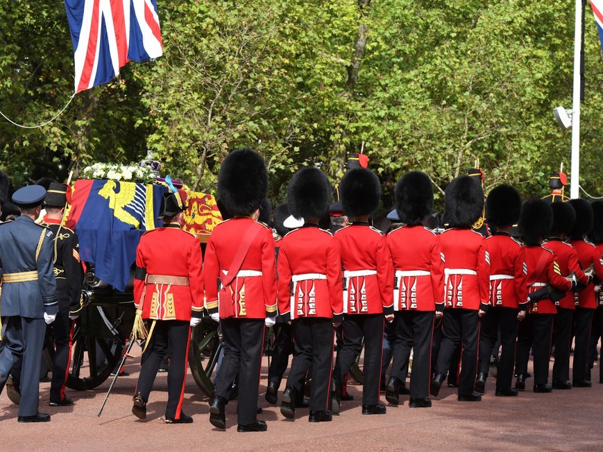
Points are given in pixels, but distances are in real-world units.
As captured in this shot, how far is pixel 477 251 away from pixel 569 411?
6.29 ft

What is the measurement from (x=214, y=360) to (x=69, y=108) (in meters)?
29.3

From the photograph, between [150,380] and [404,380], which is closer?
[150,380]

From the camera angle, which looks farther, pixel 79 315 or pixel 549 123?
pixel 549 123

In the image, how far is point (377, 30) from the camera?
182 ft

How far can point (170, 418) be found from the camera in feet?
53.5

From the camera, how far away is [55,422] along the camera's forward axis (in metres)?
16.2

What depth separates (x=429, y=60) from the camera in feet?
180

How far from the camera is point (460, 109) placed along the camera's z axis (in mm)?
49871

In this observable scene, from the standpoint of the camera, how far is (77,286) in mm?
17580

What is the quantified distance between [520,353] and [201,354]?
10.1ft

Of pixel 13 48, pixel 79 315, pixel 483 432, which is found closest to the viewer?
pixel 483 432

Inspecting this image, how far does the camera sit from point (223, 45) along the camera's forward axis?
135 feet

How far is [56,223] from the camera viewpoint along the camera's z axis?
1755 cm

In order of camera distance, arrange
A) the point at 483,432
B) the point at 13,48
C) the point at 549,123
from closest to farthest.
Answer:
the point at 483,432 → the point at 13,48 → the point at 549,123

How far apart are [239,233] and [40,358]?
1772mm

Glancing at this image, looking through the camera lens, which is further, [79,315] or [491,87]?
[491,87]

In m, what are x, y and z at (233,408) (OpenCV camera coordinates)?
(-0.57, 1.52, 18.36)

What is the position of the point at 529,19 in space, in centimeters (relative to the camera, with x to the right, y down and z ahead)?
(602, -548, 5837)

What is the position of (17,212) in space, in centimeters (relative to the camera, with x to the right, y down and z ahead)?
(-392, -19, 3038)

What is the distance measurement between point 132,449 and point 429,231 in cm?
539

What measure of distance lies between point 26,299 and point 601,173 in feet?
159

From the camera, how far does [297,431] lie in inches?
620
